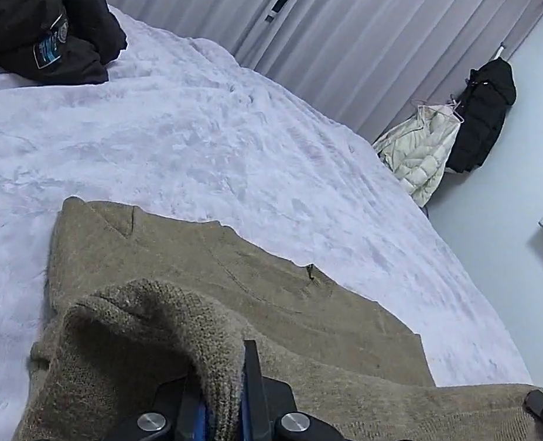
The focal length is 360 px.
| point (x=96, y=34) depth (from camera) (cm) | 49.5 |
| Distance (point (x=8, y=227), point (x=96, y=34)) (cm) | 41.8 |
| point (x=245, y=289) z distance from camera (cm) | 35.0 |
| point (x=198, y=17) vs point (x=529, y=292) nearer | point (x=529, y=292) |
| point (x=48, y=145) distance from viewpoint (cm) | 35.3 |
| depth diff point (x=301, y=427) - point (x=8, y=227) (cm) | -16.2 |
